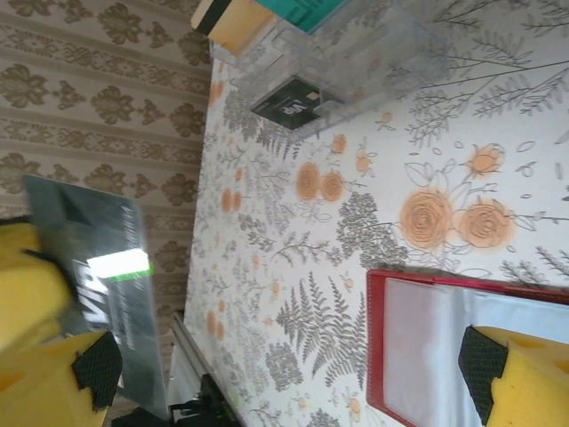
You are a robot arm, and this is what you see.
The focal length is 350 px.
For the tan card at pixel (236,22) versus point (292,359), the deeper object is point (292,359).
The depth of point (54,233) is 12 cm.
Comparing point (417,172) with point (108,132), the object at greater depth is point (108,132).
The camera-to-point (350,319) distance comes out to 30 cm.
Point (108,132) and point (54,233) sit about 59 cm from each other.
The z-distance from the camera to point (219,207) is 57 cm.
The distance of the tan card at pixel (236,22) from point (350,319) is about 28 cm.
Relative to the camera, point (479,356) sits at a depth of 9 cm.
